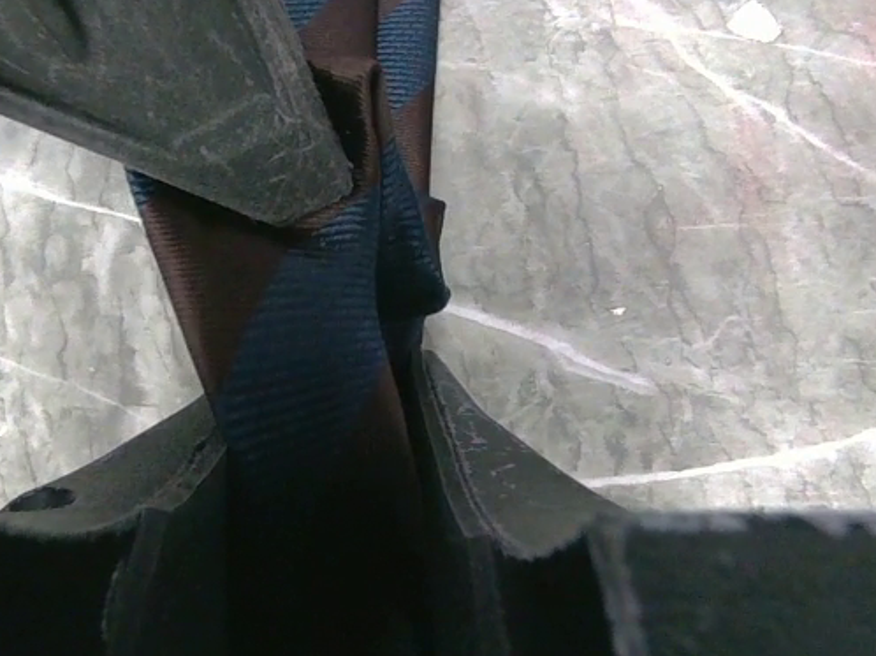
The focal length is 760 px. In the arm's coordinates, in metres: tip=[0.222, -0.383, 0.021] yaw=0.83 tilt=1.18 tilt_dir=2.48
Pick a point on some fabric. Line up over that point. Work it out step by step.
Fabric: at (306, 298)
Spot straight below the gripper: (348, 364)
Offset right in the picture: about 0.006 m, ignoring height (the point only appears left of the landing spot because of the viewpoint)
Offset up in the picture: about 0.001 m
Picture right, in the arm's axes = (cos(yaw), sin(yaw)) = (cos(0.83), sin(0.83)) = (0.675, 0.738)
Picture up, in the arm's axes = (-sin(yaw), cos(yaw)) = (-0.738, 0.675)
Move = offset right * picture right + offset up * picture up = 0.006 * (0.675, 0.738) + 0.001 * (-0.738, 0.675) = (0.003, 0.005) m
New position = tip + move = (0.222, -0.383) + (0.003, 0.005) = (0.225, -0.378) m
Length of the move = sqrt(0.003^2 + 0.005^2) = 0.006 m
Lined up before the move (within 0.02 m)? 0.006 < 0.02, so yes
